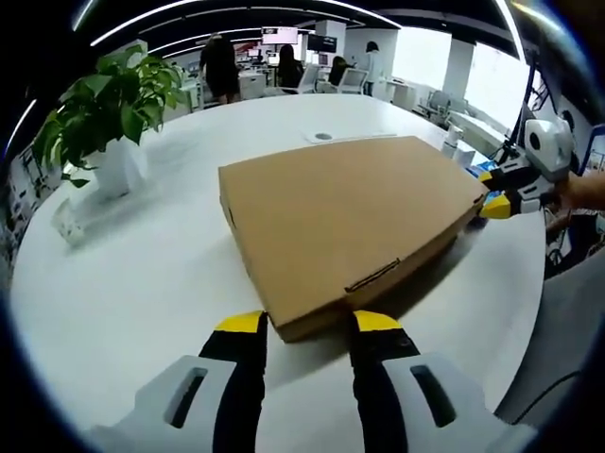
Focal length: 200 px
<question>Give me the depth of the shoe box at pixel [345, 222].</question>
<answer>I'd say 13.2 cm.</answer>
<question>Work out which of the spot at pixel [430, 208] and the round white table at pixel [142, 274] is closer to the camera.</question>
<answer>The spot at pixel [430, 208] is closest.</answer>
<question>how far away is the spot at pixel [142, 190] from the camera in this shot</question>
<answer>Looks like 29.9 cm.</answer>
<question>Depth of the spot at pixel [334, 195] from the viewer?</question>
<answer>Roughly 15.0 cm from the viewpoint.</answer>
<question>Does the camera see the spot at pixel [172, 81] from a shorter distance than the spot at pixel [470, 195]? Reply YES or NO.</question>
<answer>NO</answer>
